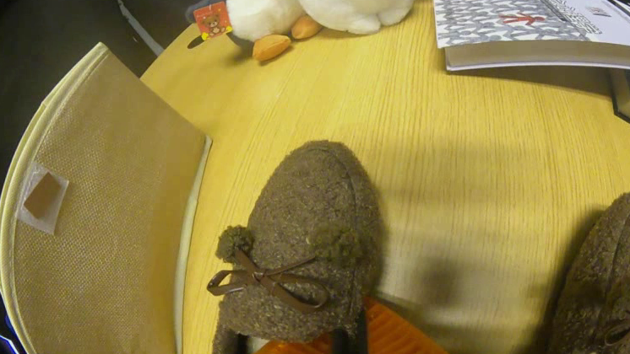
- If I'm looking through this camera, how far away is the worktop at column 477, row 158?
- 7.4 inches
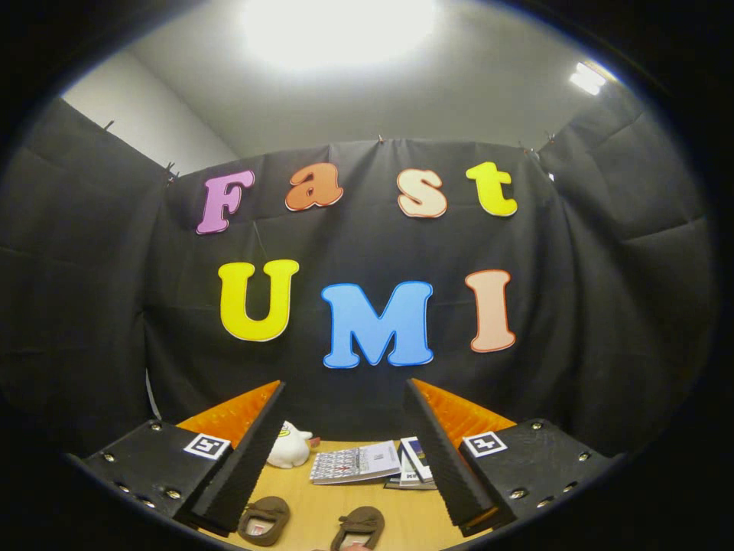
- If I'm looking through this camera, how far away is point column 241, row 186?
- 37.3 inches
